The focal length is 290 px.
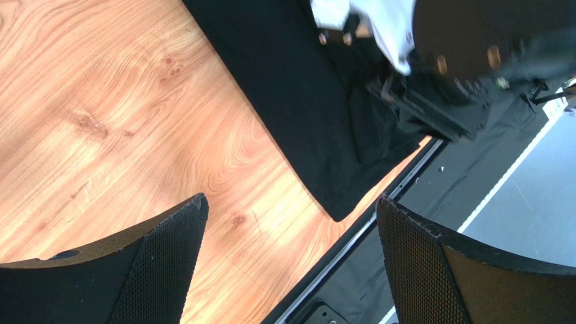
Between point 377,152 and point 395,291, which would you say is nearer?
point 395,291

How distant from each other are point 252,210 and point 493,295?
0.281m

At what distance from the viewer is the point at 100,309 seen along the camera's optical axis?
0.221 feet

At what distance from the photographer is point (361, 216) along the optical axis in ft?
1.240

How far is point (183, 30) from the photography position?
0.272 metres

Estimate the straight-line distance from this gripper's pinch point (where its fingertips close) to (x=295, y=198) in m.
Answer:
0.195

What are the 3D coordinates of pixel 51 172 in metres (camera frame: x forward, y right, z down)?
(0.259, -0.216, 0.007)

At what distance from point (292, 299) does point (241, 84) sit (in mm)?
268

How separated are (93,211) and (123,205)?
0.088 feet

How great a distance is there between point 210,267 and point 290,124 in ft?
0.597

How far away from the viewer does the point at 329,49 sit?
312 mm

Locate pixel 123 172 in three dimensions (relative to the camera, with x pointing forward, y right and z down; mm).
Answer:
(278, -162, 7)

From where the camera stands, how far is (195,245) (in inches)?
5.18

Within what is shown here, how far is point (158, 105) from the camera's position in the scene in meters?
0.278

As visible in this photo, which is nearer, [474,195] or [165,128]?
[165,128]

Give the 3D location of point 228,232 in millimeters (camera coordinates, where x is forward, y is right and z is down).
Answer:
(324, -70, 75)

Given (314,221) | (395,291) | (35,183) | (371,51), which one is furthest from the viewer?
(314,221)

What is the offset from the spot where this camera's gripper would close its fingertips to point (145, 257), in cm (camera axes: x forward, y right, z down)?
(-6.2, -4.3, 0.9)

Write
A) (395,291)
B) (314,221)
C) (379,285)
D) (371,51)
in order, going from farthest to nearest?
(379,285)
(314,221)
(371,51)
(395,291)

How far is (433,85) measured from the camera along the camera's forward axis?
0.207m

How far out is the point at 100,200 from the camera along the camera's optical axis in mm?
277

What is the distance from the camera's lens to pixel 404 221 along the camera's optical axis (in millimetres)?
112

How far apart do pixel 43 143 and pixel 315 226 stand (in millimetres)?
284

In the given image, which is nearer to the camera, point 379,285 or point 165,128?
point 165,128

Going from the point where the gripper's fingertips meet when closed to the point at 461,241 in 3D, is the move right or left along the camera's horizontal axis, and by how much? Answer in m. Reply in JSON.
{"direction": "right", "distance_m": 0.053}

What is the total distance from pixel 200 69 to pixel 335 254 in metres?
0.271

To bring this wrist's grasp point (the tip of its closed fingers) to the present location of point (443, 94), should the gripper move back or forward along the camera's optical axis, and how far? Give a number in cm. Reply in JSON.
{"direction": "forward", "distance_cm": 6.0}
